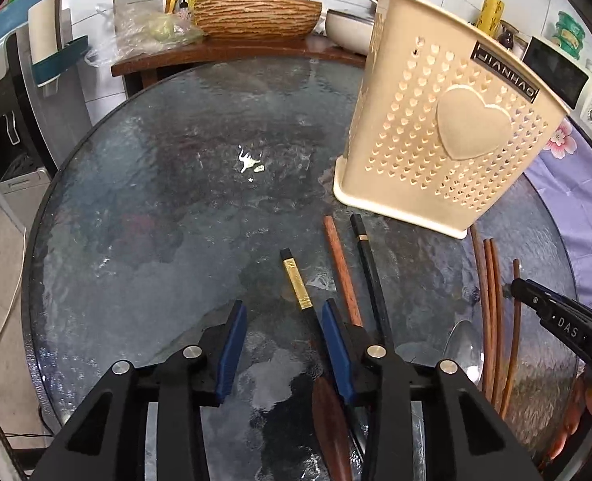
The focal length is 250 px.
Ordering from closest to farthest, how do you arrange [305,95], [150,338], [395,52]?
1. [395,52]
2. [150,338]
3. [305,95]

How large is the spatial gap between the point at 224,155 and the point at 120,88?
0.68 meters

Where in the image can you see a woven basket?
[254, 15]

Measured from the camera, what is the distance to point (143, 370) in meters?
0.07

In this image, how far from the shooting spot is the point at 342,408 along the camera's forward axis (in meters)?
0.10

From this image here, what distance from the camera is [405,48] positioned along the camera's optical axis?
0.09 m

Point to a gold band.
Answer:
(296, 285)

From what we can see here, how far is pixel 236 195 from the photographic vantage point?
7.25 inches

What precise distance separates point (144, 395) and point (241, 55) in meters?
0.66

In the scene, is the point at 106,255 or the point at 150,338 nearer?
the point at 150,338

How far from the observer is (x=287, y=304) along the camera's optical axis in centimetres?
14.3

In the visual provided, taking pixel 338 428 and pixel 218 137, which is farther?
pixel 218 137

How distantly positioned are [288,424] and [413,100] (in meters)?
0.19

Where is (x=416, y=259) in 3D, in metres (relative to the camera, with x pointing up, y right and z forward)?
(-0.014, 0.093, 0.174)

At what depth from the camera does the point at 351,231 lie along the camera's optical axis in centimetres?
18.0

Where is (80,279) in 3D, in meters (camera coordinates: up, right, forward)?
(-0.027, -0.152, 0.124)

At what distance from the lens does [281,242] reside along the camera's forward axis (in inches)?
6.54

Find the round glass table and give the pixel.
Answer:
[165, 212]

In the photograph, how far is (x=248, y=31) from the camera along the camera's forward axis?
1.507 feet

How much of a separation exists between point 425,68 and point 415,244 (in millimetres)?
132

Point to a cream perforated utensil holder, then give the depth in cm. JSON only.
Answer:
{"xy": [447, 131], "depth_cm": 11.9}
